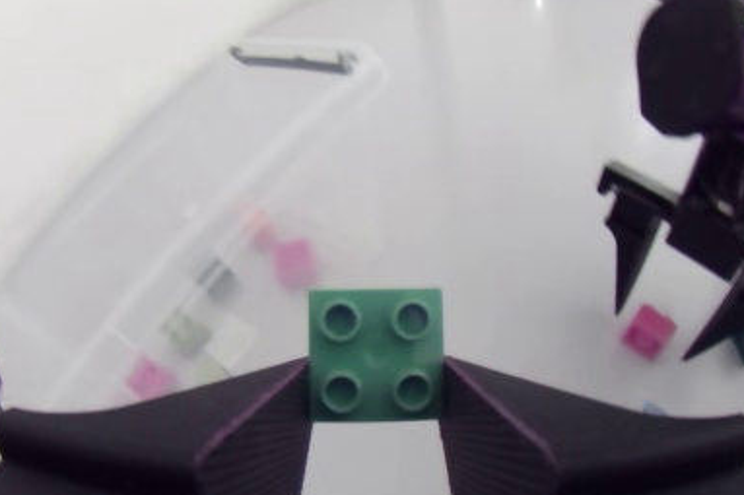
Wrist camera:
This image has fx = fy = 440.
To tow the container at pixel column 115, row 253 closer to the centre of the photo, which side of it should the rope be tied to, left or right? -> right
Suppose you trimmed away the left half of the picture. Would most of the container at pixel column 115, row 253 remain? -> no
